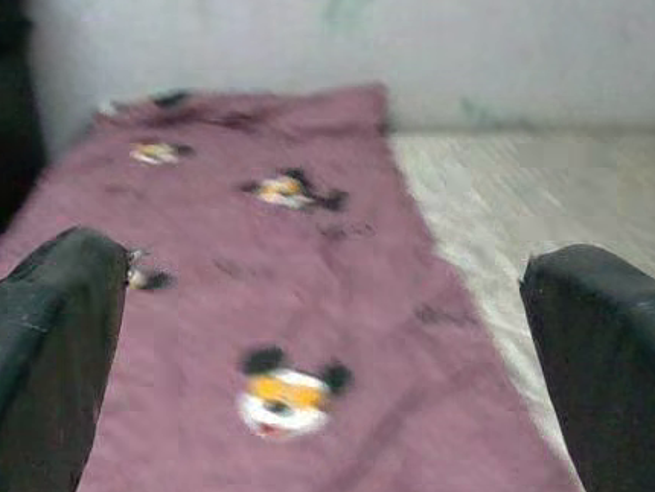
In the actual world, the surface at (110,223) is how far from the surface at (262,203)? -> roughly 24 cm
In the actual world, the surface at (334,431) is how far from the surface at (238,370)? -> roughly 13 cm
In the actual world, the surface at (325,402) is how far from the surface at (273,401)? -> roughly 5 cm
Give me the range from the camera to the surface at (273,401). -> roughly 63 cm
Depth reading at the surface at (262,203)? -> roughly 98 cm
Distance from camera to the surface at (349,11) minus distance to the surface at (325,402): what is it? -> roughly 63 cm
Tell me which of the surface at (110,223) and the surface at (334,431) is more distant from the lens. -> the surface at (110,223)
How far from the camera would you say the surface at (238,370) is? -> roughly 66 cm
